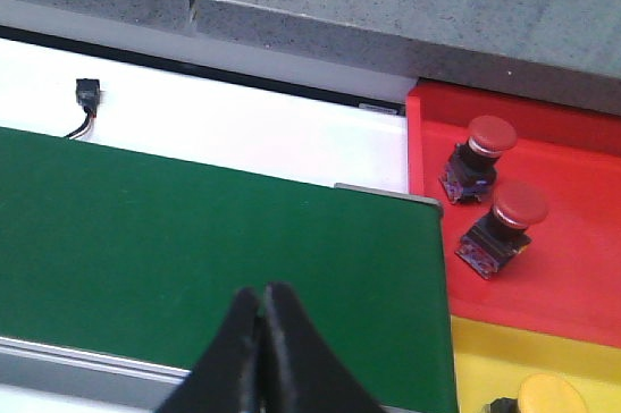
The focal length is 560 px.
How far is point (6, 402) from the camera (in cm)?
34.4
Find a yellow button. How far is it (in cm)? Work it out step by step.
Location: (552, 409)
Opposite edges: (518, 409), (587, 409)
Size in pixels = 587 - 518 = 69 px
Real size ≈ 3.7 cm
Distance from the camera = focal length × real size / size in pixels = 560 × 3.7 / 69 = 30.0 cm
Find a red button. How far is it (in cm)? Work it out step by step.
Location: (492, 133)
Opposite edges: (469, 124), (514, 142)
Size in pixels = √((514 - 469)² + (142 - 124)²) = 48 px
Real size ≈ 3.6 cm
Distance from the camera = focal length × real size / size in pixels = 560 × 3.6 / 48 = 42.0 cm
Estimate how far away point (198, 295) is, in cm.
33.0
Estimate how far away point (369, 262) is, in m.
0.358
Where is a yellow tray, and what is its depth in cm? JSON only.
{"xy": [496, 355], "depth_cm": 39.0}
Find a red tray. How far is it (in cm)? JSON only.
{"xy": [564, 287], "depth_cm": 43.7}
